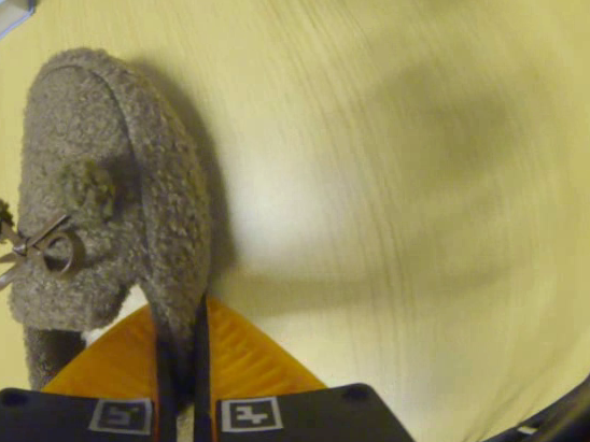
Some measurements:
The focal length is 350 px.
the light wooden table @ (x=404, y=130) depth estimate: 16.1cm
distance from camera to point (x=267, y=46): 15.9cm
